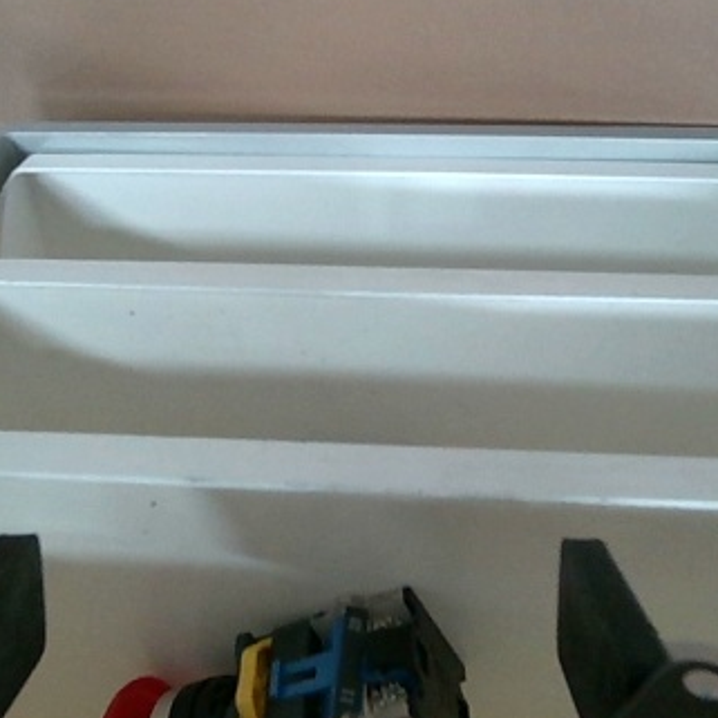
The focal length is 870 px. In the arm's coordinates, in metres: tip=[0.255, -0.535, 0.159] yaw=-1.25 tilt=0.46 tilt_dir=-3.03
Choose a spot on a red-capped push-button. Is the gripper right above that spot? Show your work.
Red-capped push-button: at (307, 710)
Spot straight below the gripper: (312, 535)
Gap right in the image ~ 0.000 m
Gap up in the image ~ -0.033 m
Image right, in the arm's axes = (cos(yaw), sin(yaw)) = (cos(-1.25), sin(-1.25)) = (0.315, -0.949)
Image up, in the arm's axes = (-sin(yaw), cos(yaw)) = (0.949, 0.315)
Move = gap right * image right + gap up * image up = 0.000 * (0.315, -0.949) + (-0.033) * (0.949, 0.315) = (-0.031, -0.010) m
Goal = tip + move = (0.255, -0.535) + (-0.031, -0.010) = (0.224, -0.545) m
Distance to move = sqrt((-0.031)**2 + (-0.010)**2) = 0.033 m
Lined up (within 0.02 m)? 0.033 >= 0.02, so no
